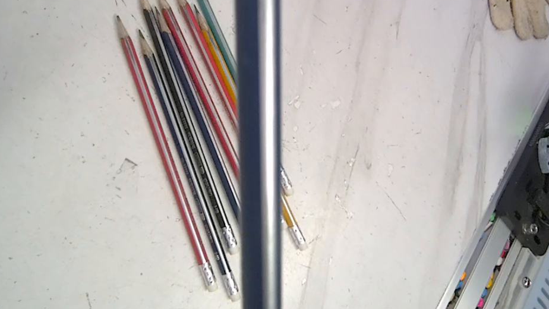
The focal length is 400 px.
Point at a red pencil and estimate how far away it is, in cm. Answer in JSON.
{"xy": [125, 38], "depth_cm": 27.2}
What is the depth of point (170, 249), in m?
0.269
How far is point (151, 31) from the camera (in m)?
0.280
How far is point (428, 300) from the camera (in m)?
0.351
